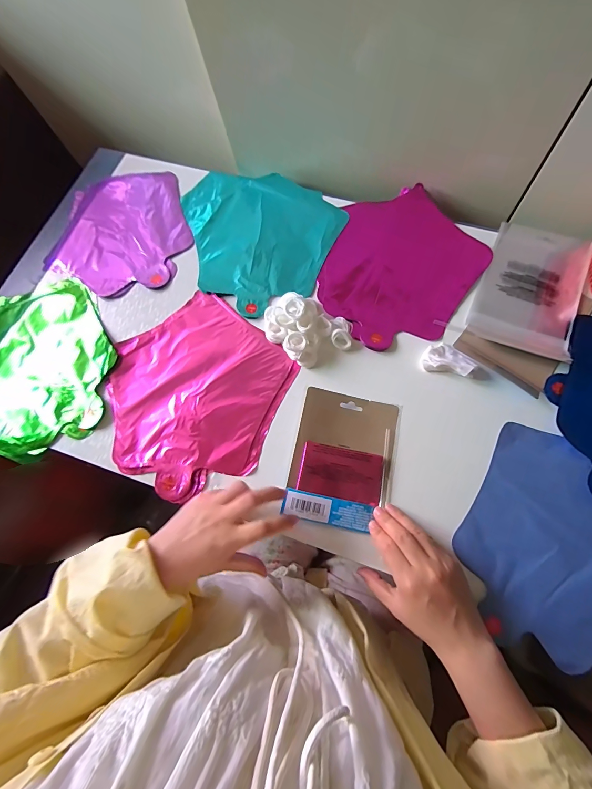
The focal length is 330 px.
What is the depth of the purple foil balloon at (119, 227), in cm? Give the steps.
Opposite edges: (57, 243), (193, 243)
Physical size ≈ 21.3 cm
Size in the image = 193 - 57 = 136 px
Distance = focal length * physical size / size in the image = 330 * 21.3 / 136 = 51.7 cm
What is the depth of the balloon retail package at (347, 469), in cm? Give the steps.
Opposite edges: (358, 398), (330, 526)
Physical size ≈ 15.2 cm
Size in the image = sqrt((358 - 330)^2 + (526 - 398)^2) = 131 px
Distance = focal length * physical size / size in the image = 330 * 15.2 / 131 = 38.3 cm
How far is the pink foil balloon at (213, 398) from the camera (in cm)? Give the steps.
Opposite edges: (226, 302), (120, 472)
Physical size ≈ 25.3 cm
Size in the image = sqrt((226 - 120)^2 + (472 - 302)^2) = 200 px
Distance = focal length * physical size / size in the image = 330 * 25.3 / 200 = 41.7 cm
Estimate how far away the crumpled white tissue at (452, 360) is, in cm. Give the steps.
Opposite edges: (420, 357), (477, 365)
Physical size ≈ 7.3 cm
Size in the image = sqrt((477 - 420)^2 + (365 - 357)^2) = 58 px
Distance = focal length * physical size / size in the image = 330 * 7.3 / 58 = 41.5 cm
